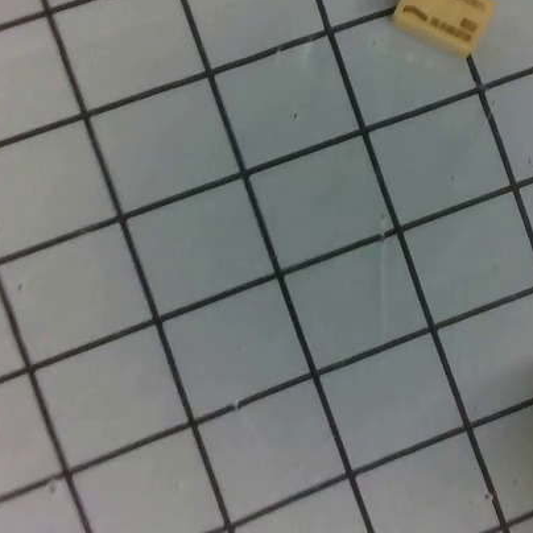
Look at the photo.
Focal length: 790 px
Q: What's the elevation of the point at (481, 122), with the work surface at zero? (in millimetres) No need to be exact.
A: 0 mm.
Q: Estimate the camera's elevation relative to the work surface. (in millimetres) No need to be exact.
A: 319 mm.
